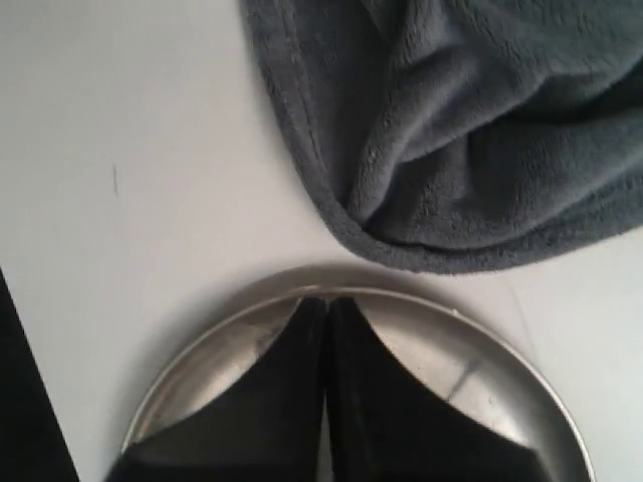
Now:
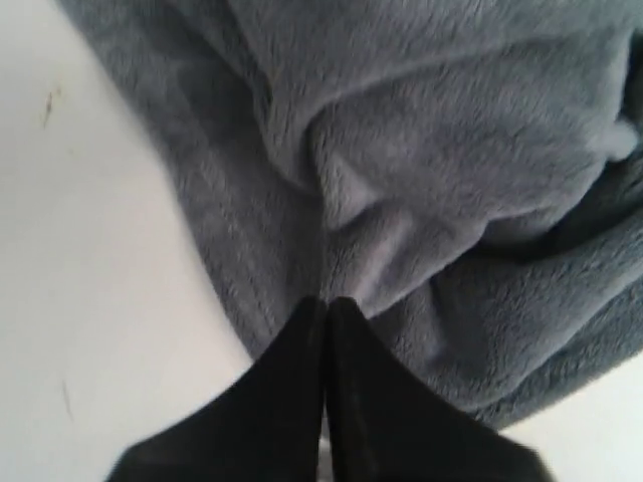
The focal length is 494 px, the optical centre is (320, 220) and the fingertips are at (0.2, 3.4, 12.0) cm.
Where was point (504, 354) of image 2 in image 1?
[527, 199]
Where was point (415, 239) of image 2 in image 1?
[474, 86]
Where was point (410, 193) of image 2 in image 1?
[485, 36]
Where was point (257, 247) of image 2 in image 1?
[315, 81]
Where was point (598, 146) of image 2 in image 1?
out of view
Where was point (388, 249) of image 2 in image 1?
[447, 92]
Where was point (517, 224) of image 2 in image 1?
[568, 87]
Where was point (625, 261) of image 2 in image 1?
out of view
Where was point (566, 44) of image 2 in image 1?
out of view
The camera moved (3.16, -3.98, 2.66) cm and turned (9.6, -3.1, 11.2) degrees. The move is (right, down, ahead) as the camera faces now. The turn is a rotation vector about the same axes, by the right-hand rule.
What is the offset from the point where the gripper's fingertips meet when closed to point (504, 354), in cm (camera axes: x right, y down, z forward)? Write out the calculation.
Match in image 1: (527, 199)
Lens distortion: small
Corrected for the turn = (527, 199) rotated by (-9.6, 3.1, -11.2) degrees = (559, 238)
Parallax in y = 238 − 354 = -116 px
Pixels from centre = 238 − 220 = 18 px
Depth = (focal length × move down − pixels from centre × move ahead) / parallax = (494 × (-3.98) − 18 × 2.66) / (-116) = (-1966.12 − 47.88) / (-116) = -2014 / (-116) = 17.4 cm
Right of the camera = (x − centre x) × depth / focal length = (504 − 320) × 17.4 / 494 = 6.5 cm
Down from the camera = (y − centre y) × depth / focal length = (354 − 220) × 17.4 / 494 = 4.7 cm
From the fingertips = (right, down, depth) − fingertips = (6.5, 4.7, 17.4) − (0.2, 3.4, 12.0) = (6.3, 1.3, 5.4) cm
Between the fingers? no
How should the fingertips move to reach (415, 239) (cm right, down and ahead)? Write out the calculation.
Match in image 1: (474, 86)
Lens distortion: small
Corrected for the turn = (474, 86) rotated by (-9.6, 3.1, -11.2) degrees = (477, 141)
Parallax in y = 141 − 239 = -98 px
Pixels from centre = 141 − 220 = -79 px
Depth = (focal length × move down − pixels from centre × move ahead) / parallax = (494 × (-3.98) − (-79) × 2.66) / (-98) = (-1966.12 − (-210.14)) / (-98) = -1755.98 / (-98) = 17.9 cm
Right of the camera = (x − centre x) × depth / focal length = (415 − 320) × 17.9 / 494 = 3.4 cm
Down from the camera = (y − centre y) × depth / focal length = (239 − 220) × 17.9 / 494 = 0.7 cm
From the fingertips = (right, down, depth) − fingertips = (3.4, 0.7, 17.9) − (0.2, 3.4, 12.0) = (3.2, -2.7, 5.9) cm
Between the fingers? no
